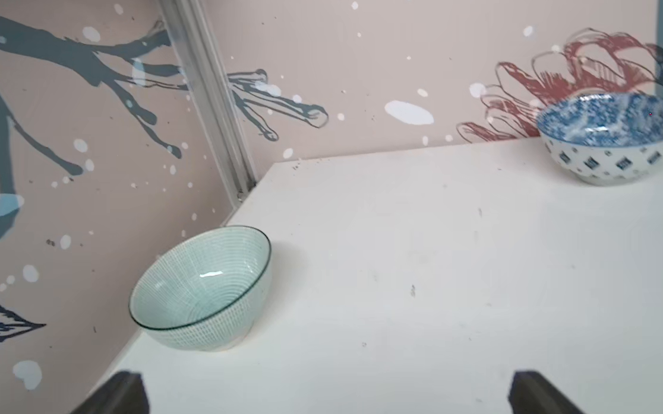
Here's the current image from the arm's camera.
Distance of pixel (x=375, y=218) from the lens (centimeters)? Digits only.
43.0
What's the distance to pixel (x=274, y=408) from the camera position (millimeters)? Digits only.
279
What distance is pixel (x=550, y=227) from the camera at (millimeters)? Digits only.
354
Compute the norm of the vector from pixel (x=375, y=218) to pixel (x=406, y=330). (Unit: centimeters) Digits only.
14.6
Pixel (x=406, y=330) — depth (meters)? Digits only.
0.305
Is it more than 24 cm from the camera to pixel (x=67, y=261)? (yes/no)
Yes
